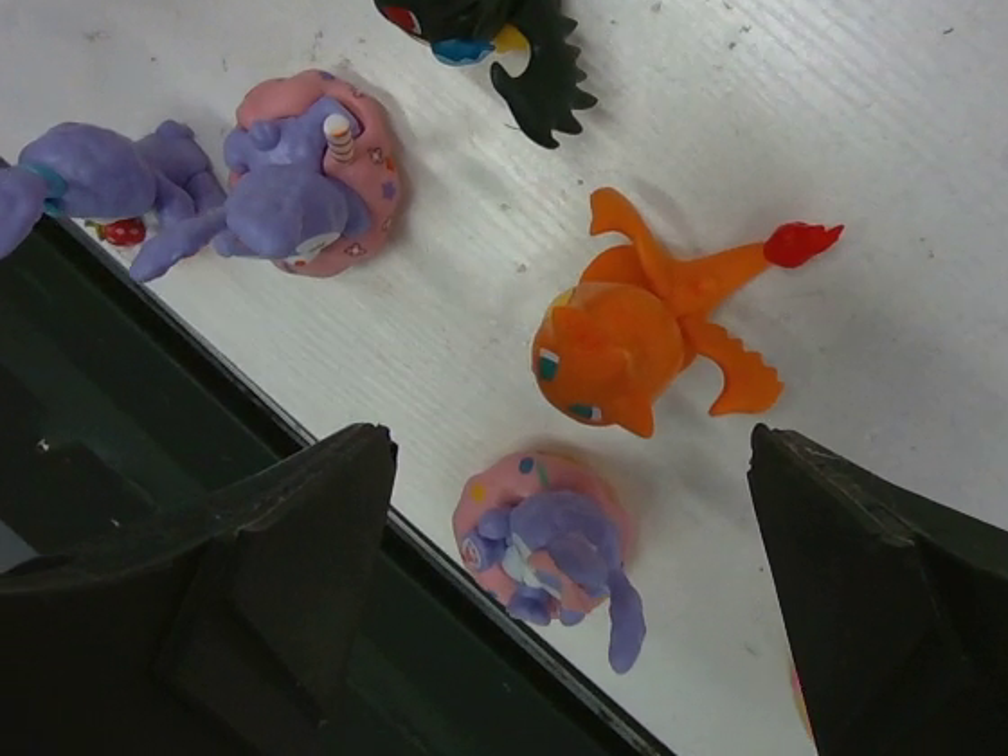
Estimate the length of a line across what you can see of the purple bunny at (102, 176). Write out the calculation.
Actual size ~ 2.8 cm
Edges: (93, 127), (111, 220)
Size in the image = sqrt((111 - 93)**2 + (220 - 127)**2) = 95 px
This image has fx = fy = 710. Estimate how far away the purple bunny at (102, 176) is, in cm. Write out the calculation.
Depth = focal length * actual size / size in the image = 710 * 2.8 / 95 = 20.9 cm
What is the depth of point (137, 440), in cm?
29.0
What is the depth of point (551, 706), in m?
0.280
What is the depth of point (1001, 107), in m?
0.191
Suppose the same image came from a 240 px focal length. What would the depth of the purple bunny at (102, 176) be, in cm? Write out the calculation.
Depth = focal length * actual size / size in the image = 240 * 2.8 / 95 = 7.1 cm
